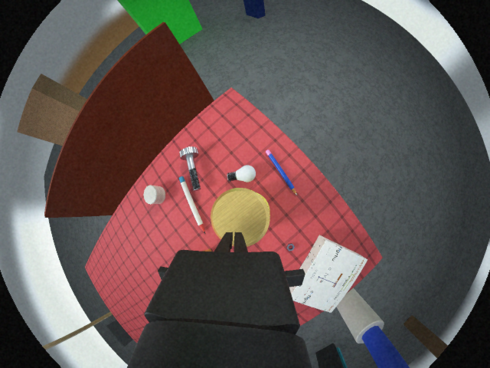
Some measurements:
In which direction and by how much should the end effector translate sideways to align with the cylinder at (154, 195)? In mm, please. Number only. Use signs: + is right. -175
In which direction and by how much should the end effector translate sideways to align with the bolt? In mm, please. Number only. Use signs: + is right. -96
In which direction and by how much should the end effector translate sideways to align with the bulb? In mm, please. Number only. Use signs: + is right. 8
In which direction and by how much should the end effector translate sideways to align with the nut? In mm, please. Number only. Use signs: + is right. 98
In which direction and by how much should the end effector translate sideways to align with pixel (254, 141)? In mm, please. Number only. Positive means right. 31
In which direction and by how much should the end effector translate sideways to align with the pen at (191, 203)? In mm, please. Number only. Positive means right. -93
